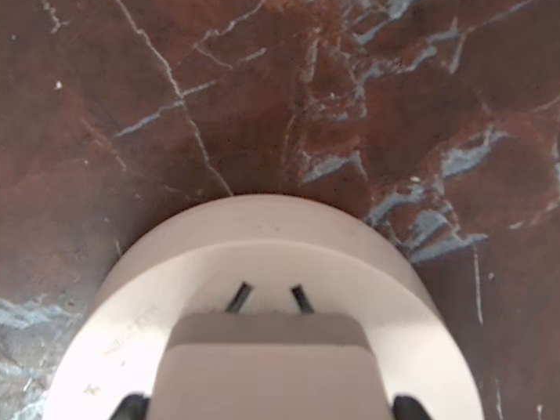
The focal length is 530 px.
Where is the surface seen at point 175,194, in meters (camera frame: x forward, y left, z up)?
(0.141, 0.028, 0.005)

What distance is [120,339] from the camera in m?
0.118

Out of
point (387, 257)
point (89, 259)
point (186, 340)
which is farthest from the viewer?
point (89, 259)

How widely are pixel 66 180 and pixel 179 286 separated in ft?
0.158

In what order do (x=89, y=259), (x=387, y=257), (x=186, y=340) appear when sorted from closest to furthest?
(x=186, y=340) → (x=387, y=257) → (x=89, y=259)

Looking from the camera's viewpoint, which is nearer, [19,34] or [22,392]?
[19,34]

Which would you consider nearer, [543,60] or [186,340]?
[186,340]

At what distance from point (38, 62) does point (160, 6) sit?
0.034m

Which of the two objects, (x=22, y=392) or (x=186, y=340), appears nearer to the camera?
(x=186, y=340)

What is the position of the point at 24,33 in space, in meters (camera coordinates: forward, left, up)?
(0.127, 0.065, 0.042)

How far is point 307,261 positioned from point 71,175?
68mm

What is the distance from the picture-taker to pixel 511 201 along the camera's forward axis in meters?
0.143

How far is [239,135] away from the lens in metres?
0.136

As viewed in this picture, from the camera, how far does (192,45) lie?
0.129 m

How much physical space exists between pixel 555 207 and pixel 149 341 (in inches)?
4.22

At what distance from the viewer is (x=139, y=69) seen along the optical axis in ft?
0.427

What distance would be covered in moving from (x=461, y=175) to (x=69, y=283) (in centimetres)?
10.9

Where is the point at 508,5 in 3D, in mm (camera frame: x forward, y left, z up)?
(127, -56, 48)

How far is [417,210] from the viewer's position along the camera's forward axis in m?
0.143

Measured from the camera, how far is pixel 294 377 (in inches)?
3.66

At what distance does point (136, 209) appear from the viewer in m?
0.142

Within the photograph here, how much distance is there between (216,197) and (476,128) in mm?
70

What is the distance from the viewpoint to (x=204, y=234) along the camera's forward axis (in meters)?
0.118
